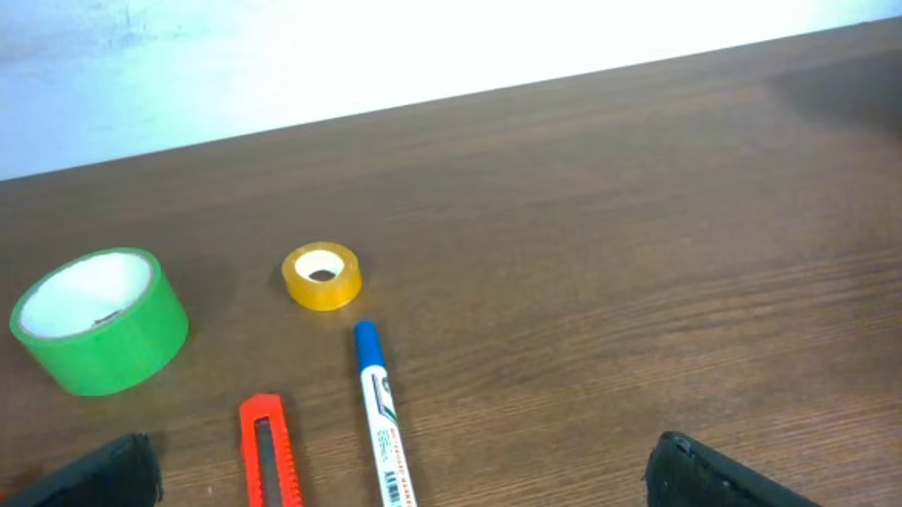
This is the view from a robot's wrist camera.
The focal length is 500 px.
| fingertips to the green tape roll near (90, 342) along approach axis | 167 mm |
| end effector to the yellow tape roll near (320, 269) axial | 266 mm |
| the green tape roll near (90, 342) L-R distance from jaws | 180 mm to the left |
| sideways alignment to the yellow tape roll near (320, 269) | 65 mm to the left |
